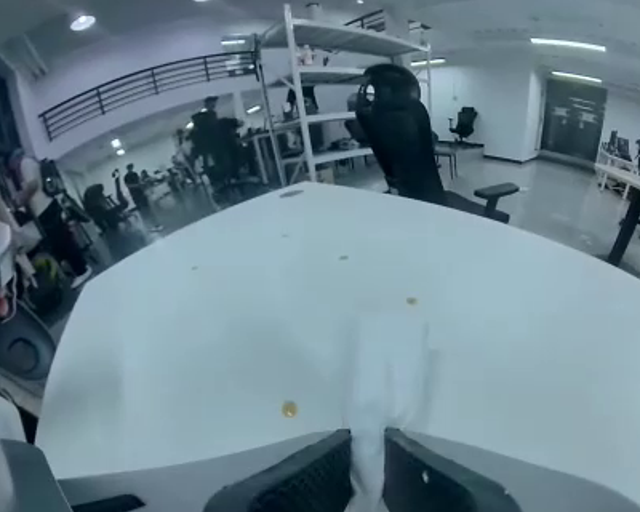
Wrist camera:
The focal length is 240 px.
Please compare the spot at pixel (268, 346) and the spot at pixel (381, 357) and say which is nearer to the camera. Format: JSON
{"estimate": "spot at pixel (381, 357)"}
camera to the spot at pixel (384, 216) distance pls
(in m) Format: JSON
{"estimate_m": 0.358}
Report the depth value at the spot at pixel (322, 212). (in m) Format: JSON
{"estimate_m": 0.427}
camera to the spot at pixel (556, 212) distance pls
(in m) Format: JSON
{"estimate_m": 2.112}
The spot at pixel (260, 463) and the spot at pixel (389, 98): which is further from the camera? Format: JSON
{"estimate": "spot at pixel (389, 98)"}
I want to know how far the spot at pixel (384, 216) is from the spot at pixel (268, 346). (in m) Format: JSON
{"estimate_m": 0.260}
